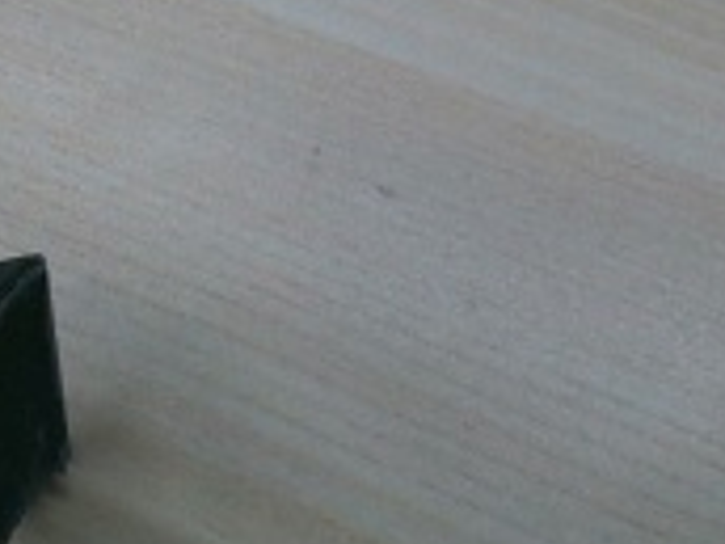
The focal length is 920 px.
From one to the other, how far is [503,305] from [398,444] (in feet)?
0.07

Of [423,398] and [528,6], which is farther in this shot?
[528,6]

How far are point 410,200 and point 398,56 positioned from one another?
22 mm

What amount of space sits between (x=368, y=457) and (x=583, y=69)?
0.192 ft

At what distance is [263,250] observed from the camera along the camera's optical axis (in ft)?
0.36

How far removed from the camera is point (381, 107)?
11.9cm

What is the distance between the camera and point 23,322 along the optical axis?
0.08 m

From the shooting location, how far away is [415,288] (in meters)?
0.11

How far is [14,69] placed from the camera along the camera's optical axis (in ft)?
0.41

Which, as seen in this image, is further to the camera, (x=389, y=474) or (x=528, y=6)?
(x=528, y=6)

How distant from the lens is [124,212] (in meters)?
0.11

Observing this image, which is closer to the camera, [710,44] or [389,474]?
[389,474]

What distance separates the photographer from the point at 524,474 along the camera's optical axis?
0.10 m

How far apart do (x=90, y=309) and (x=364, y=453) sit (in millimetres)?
36

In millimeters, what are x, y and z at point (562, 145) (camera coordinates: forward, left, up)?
(116, -26, 16)

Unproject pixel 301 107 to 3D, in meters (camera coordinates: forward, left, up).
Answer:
(0.120, 0.008, 0.022)

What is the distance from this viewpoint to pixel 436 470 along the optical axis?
0.10m

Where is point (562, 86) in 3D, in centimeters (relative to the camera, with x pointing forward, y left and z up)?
(11.9, -2.7, 2.5)

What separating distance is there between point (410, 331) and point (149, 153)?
41mm

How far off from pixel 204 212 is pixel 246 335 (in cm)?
1.7

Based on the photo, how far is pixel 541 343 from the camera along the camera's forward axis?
105 mm
